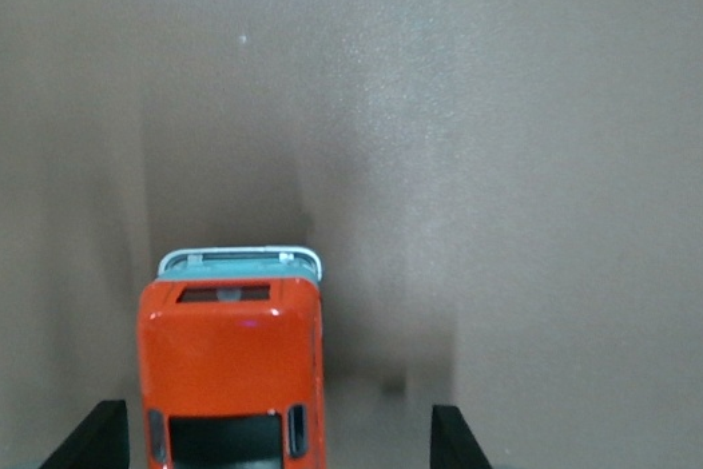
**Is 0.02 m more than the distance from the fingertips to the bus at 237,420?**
No.

